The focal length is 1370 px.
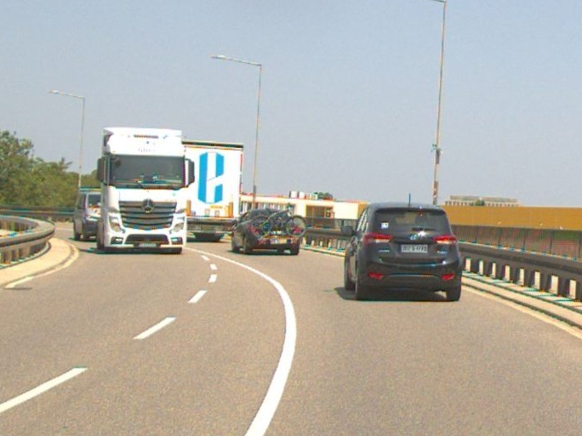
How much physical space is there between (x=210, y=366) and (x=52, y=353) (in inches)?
79.1

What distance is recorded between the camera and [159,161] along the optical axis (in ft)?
153

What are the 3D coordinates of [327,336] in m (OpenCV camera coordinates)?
(0.42, 1.30, 15.85)

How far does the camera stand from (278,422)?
376 inches

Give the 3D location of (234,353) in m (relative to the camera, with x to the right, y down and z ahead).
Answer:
(-0.56, 1.31, 14.25)

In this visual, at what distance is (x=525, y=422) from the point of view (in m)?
9.65

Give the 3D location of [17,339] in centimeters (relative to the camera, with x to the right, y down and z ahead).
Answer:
(-296, 127, 1576)

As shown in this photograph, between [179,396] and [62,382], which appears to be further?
[62,382]

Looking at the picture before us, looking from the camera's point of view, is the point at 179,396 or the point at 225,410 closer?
the point at 225,410

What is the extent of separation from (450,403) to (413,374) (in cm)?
181

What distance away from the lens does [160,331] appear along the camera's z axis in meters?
16.7

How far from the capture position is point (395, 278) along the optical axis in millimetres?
22142

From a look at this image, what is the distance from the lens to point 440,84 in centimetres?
4774

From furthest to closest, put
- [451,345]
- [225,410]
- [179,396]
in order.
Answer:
1. [451,345]
2. [179,396]
3. [225,410]

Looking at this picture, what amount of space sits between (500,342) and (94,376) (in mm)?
4995

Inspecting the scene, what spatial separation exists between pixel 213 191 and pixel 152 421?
47152 mm

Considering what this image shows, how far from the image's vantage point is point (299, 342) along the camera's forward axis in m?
15.3

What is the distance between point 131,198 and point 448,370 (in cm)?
3240

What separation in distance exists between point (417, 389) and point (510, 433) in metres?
2.35

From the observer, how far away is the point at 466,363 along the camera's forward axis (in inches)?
522

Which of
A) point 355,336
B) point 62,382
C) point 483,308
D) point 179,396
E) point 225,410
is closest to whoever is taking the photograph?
point 225,410

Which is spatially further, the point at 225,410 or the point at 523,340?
the point at 523,340

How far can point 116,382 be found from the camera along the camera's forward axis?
12.0m
